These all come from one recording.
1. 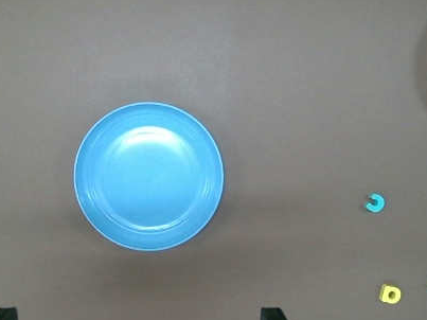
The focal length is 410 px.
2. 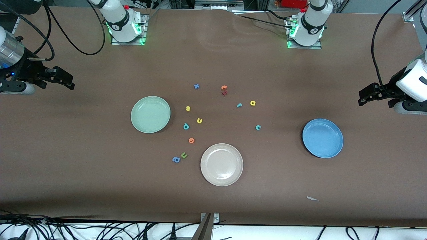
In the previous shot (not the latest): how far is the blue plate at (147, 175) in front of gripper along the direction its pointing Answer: 39.9 cm
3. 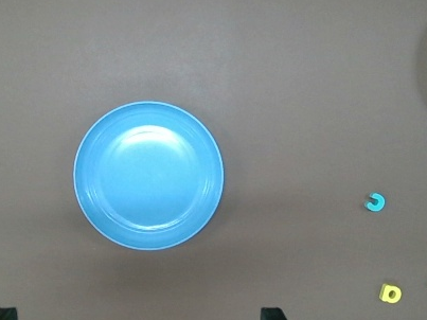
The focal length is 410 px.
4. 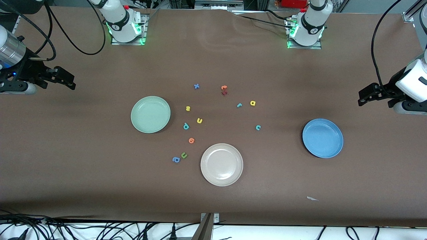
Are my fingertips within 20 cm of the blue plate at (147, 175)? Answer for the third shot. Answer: no
